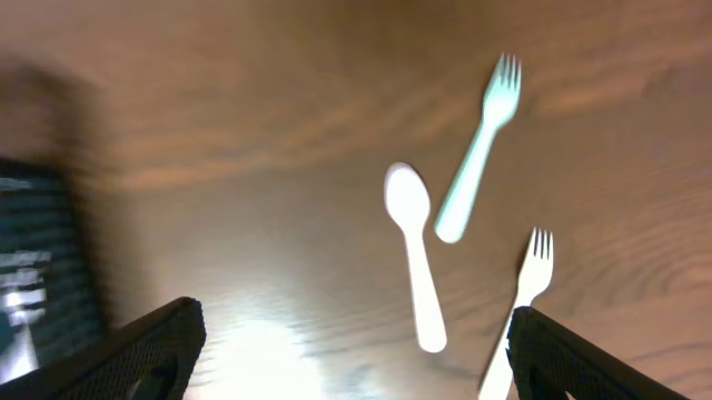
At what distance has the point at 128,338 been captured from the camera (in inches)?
2.84

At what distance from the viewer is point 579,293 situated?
314 millimetres

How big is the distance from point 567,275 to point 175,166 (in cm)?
34.4

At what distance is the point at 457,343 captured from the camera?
311 millimetres

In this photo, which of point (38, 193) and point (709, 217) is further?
point (709, 217)

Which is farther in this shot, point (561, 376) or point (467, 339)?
point (467, 339)

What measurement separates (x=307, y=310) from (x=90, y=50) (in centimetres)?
27.0

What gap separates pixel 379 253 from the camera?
0.30 meters

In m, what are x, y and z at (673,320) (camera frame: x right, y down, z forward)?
(0.287, 0.109, 0.320)

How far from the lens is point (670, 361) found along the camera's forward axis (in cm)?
32.2

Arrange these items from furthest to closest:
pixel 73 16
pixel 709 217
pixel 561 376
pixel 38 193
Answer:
pixel 709 217, pixel 73 16, pixel 38 193, pixel 561 376

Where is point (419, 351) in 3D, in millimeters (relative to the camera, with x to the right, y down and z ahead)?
(58, 132, 310)

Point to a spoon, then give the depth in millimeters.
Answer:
(415, 267), 304 millimeters

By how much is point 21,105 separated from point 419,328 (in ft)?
1.21

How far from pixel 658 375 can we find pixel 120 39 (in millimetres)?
541

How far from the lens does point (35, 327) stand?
8.82 inches

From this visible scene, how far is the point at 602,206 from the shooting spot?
12.20 inches

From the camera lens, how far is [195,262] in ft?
0.97
